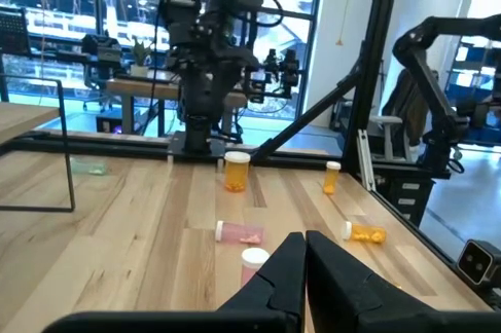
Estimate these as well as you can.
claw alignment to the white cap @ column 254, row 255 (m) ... left by 0.029 and down by 0.116
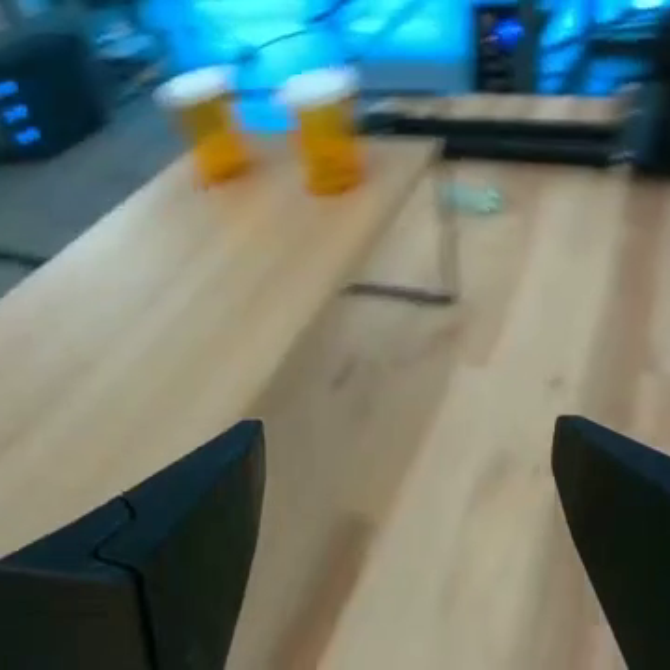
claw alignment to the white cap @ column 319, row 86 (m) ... left by 0.031 and up by 0.076
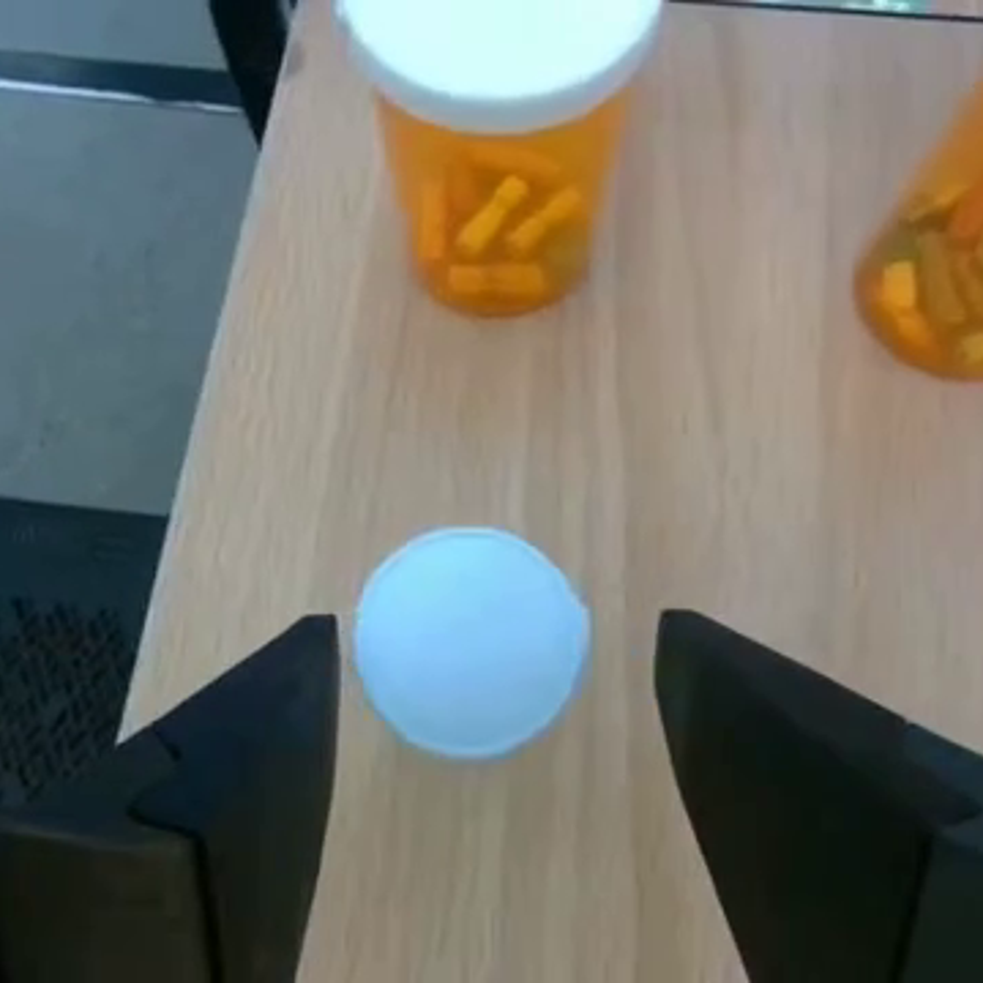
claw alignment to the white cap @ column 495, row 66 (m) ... left by 0.000 and up by 0.069
